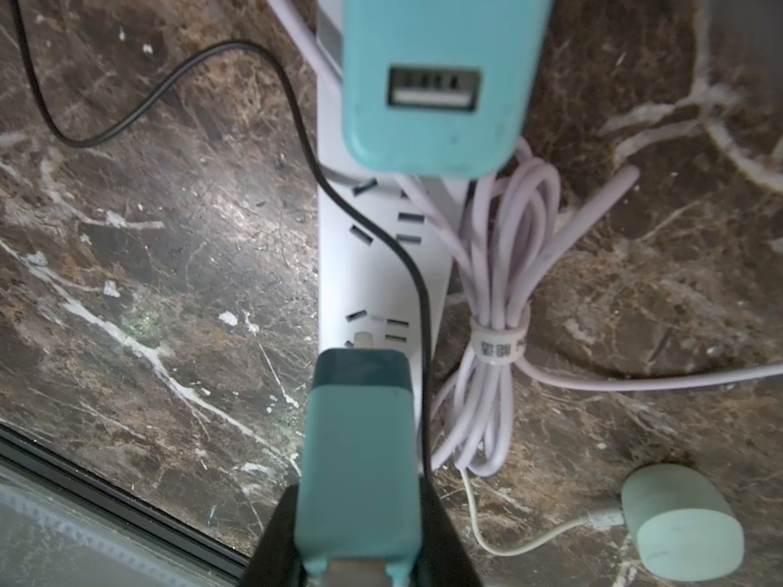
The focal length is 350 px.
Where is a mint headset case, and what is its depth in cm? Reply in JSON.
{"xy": [681, 523], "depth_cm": 15.7}
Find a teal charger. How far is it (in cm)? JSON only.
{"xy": [360, 438], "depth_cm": 8.0}
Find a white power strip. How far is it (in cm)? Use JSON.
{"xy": [374, 286], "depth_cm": 11.7}
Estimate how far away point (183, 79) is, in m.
0.124
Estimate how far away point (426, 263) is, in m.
0.110
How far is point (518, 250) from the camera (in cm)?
10.8
